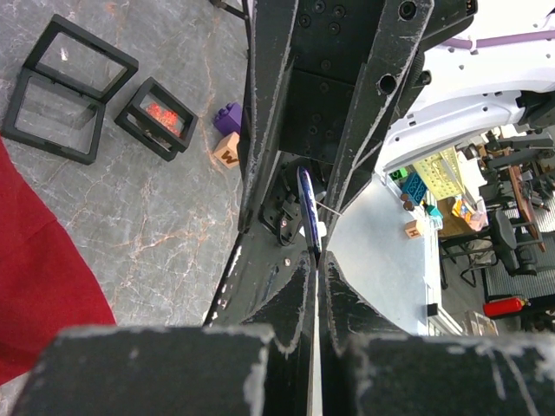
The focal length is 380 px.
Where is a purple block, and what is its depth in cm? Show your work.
Position in the image: (228, 119)
Opposite edges: (227, 104), (227, 134)
Size in the image = 134 − 104 = 30 px
Real size ≈ 4.0 cm
Depth = focal length × real size / size in the image = 380 × 4.0 / 30 = 50.7 cm
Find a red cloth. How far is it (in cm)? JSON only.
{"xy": [23, 286], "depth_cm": 22.8}
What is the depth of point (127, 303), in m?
0.335
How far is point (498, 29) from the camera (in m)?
0.351
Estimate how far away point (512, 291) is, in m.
4.171
